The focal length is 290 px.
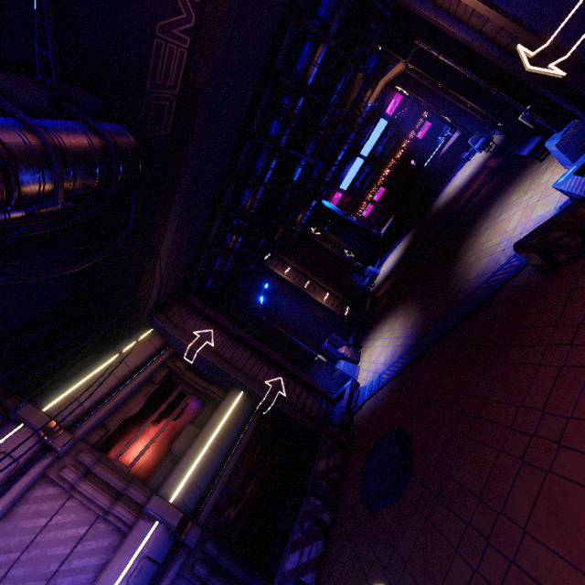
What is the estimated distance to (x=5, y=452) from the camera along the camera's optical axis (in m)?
7.76

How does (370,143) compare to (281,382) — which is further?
(370,143)

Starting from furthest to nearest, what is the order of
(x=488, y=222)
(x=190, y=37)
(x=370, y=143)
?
(x=370, y=143) → (x=488, y=222) → (x=190, y=37)

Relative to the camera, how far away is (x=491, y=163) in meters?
14.2

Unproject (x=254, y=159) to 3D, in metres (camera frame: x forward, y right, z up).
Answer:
(12.00, -1.56, 5.46)

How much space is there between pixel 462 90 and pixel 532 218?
290 inches

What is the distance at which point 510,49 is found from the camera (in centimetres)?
685

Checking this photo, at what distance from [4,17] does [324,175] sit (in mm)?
15769

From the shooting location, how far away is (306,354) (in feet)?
52.0

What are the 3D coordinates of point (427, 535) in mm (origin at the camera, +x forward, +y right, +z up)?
(5445, 2510, -4518)

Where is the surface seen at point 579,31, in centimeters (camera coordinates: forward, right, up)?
(508, 499, 453)

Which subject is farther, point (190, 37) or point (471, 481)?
point (190, 37)

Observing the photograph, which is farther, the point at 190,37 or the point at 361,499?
the point at 361,499

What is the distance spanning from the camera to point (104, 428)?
1005 cm

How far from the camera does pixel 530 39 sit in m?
5.47

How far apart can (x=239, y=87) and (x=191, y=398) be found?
1150 cm

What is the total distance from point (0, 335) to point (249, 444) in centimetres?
1007

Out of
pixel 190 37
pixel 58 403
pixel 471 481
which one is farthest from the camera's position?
pixel 58 403

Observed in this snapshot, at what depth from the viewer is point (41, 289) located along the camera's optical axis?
36.2 ft

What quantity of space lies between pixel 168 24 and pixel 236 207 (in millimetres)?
6839

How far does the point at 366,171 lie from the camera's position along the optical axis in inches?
1598

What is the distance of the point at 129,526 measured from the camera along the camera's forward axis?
8.34 m

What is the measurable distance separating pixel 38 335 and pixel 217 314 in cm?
681
